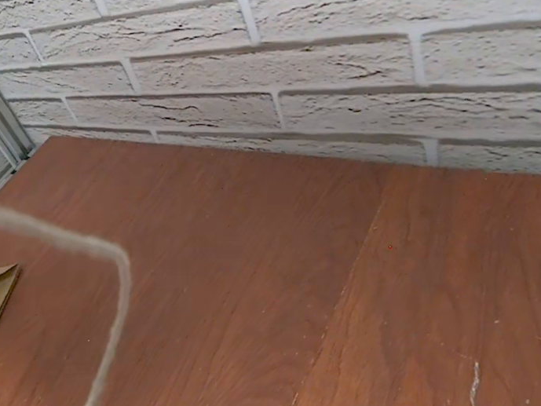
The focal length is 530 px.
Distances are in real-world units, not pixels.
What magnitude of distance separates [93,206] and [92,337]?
176mm

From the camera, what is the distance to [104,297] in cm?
47.0

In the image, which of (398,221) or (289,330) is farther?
(398,221)

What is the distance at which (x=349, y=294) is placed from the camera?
1.301 feet

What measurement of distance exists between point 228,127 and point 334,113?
12.6 centimetres

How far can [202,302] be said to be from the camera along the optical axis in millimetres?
429

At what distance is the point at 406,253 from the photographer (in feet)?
1.335

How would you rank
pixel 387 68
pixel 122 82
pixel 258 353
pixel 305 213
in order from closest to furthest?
1. pixel 258 353
2. pixel 387 68
3. pixel 305 213
4. pixel 122 82

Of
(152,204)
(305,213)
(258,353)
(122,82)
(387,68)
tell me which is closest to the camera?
(258,353)

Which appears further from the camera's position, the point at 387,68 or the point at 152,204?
the point at 152,204

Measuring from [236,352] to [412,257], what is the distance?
0.465 ft

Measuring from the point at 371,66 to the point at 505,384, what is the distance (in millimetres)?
224

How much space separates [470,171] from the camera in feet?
1.450

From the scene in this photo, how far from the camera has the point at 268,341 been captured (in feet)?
1.270

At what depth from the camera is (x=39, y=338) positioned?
0.458 m

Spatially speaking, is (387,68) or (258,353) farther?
(387,68)

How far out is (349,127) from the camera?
479 mm

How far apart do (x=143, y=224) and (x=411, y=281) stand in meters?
0.264

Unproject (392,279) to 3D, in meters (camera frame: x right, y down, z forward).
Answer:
(0.082, 0.049, 0.394)

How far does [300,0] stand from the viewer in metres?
0.412

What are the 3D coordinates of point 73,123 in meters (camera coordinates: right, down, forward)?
(-0.271, -0.101, 0.683)

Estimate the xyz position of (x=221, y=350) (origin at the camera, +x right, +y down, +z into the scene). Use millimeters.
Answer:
(-39, 100, 394)

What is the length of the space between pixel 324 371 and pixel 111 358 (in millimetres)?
166
